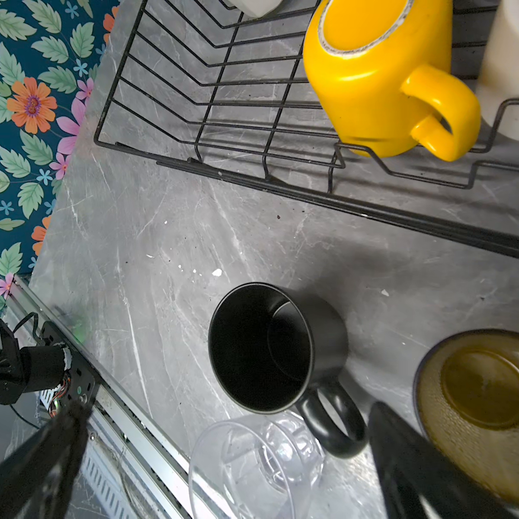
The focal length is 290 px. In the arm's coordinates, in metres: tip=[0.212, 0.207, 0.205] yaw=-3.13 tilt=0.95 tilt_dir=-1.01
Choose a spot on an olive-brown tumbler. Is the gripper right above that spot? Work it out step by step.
Olive-brown tumbler: pixel (508, 422)
Going straight down, the gripper lands at: (358, 372)
Error right in the picture ≈ 0.088 m
Error up in the picture ≈ -0.026 m
Picture right, in the arm's axes = (cos(yaw), sin(yaw)) = (cos(-3.13), sin(-3.13)) = (-1.000, -0.012)
Picture up, in the arm's axes = (-sin(yaw), cos(yaw)) = (0.012, -1.000)
Move = error right · picture right + error up · picture up = 0.088 · (-1.000, -0.012) + (-0.026) · (0.012, -1.000) = (-0.088, 0.025) m
New position = tip + move = (0.212, 0.207) + (-0.088, 0.025) = (0.124, 0.232) m
Distance to move = √((-0.088)² + 0.025²) = 0.091 m
Lined up (within 0.02 m)? 0.091 ≥ 0.02, so no
